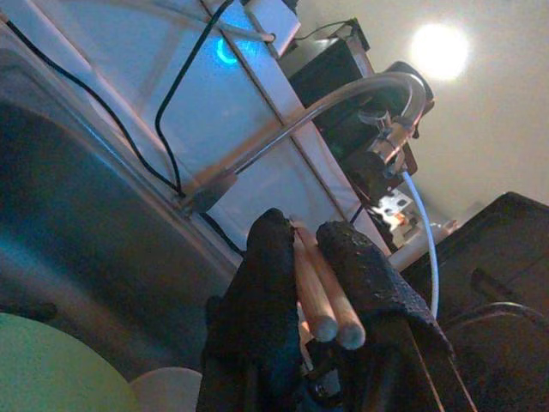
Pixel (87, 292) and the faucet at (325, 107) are 38.2 centimetres apart.
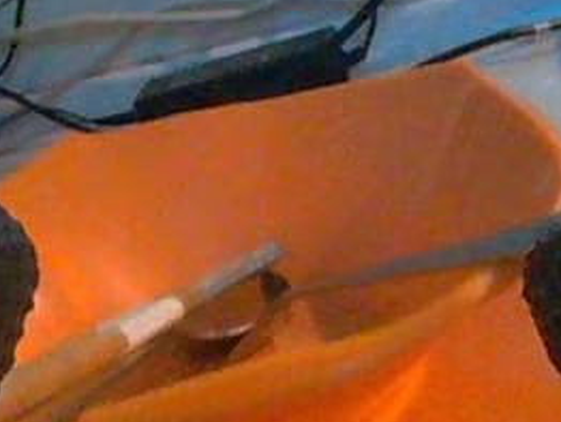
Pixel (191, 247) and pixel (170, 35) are 29.8 centimetres apart.
